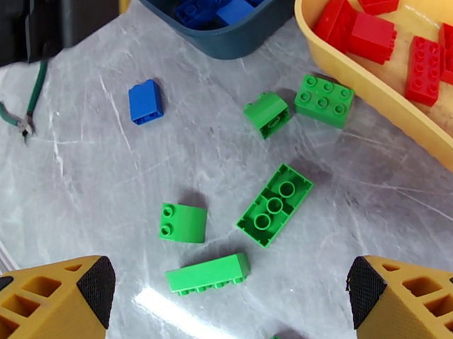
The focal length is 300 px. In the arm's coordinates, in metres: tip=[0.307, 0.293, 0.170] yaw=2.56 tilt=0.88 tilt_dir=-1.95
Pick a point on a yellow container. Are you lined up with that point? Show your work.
Yellow container: pixel (363, 94)
Going straight down, the gripper lands at: (279, 254)
Offset right in the image: about 0.084 m
Offset up in the image: about 0.127 m
Image right, in the arm's axes = (cos(yaw), sin(yaw)) = (cos(2.56), sin(2.56)) = (-0.836, 0.549)
Image up, in the arm's axes = (-sin(yaw), cos(yaw)) = (-0.549, -0.836)
Move = offset right * image right + offset up * image up = 0.084 * (-0.836, 0.549) + 0.127 * (-0.549, -0.836) = (-0.140, -0.060) m
Target = tip + move = (0.307, 0.293) + (-0.140, -0.060) = (0.167, 0.233) m
Length of the move = sqrt((-0.140)^2 + (-0.060)^2) = 0.152 m
Lined up (within 0.02 m)? 0.152 >= 0.02, so no
